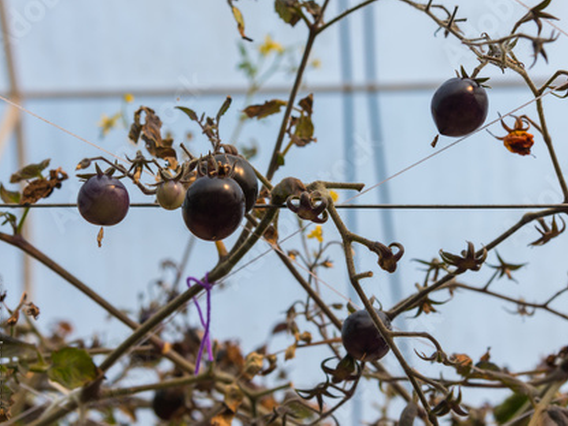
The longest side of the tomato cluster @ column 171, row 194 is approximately 9.4 centimetres.
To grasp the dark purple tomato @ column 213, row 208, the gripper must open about 3.4 centimetres.
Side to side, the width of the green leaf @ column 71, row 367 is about 3.0 centimetres.
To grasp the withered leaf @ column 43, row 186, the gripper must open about 1.2 centimetres.
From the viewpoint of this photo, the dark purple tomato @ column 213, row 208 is 60.4 centimetres away.
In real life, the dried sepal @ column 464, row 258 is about 2.3 centimetres long.
